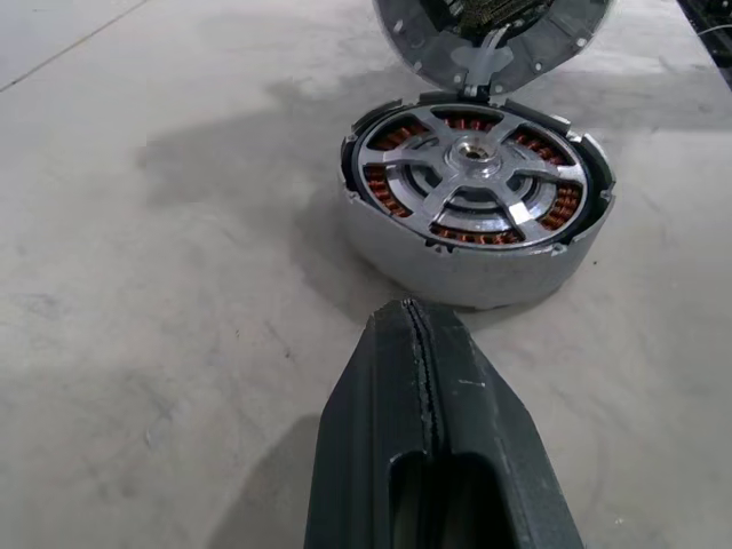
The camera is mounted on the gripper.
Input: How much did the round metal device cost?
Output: Can't tell from the photo
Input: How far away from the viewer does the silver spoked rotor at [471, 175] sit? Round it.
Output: 0.14 m
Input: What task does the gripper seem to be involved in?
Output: Taking apart or handling an opened motor
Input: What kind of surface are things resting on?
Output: They are on a smooth, pale grey surface with some marks and smudges.
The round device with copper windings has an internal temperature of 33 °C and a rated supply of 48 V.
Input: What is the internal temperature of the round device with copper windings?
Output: 33 °C
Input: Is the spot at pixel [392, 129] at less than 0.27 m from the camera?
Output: yes
